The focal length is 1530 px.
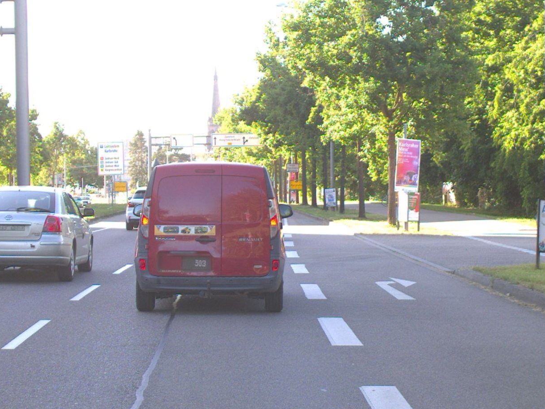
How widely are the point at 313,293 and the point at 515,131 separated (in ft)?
136

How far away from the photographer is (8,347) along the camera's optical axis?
14.2 meters

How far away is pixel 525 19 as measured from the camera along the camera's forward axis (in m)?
64.6

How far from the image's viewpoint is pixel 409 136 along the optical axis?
50.5 meters

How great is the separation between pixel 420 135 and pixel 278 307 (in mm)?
29734

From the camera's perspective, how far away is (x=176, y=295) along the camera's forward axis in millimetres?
16992

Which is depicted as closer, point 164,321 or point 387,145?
point 164,321

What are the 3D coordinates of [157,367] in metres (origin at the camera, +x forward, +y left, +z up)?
(12.75, 0.96, -1.35)

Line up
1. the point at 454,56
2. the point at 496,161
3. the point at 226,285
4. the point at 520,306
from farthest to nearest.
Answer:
the point at 496,161 > the point at 454,56 > the point at 520,306 > the point at 226,285

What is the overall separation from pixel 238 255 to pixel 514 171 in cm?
4660

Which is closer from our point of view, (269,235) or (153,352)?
(153,352)

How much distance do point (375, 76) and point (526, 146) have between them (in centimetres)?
1849

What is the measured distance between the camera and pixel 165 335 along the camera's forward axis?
15.6 meters

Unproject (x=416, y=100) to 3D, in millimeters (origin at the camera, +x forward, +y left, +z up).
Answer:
(49027, -4594, 3293)

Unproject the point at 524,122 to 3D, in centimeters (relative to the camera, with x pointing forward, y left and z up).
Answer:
(6192, -1015, 330)

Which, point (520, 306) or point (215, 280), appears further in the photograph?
point (520, 306)

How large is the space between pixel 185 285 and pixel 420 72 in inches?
1203

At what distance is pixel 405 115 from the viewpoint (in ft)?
166

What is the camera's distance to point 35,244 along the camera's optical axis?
22059mm

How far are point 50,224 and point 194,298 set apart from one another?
496 cm

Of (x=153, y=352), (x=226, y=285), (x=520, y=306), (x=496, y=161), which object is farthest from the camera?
(x=496, y=161)

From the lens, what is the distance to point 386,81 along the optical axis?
153 feet

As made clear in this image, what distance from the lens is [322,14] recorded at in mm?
48533
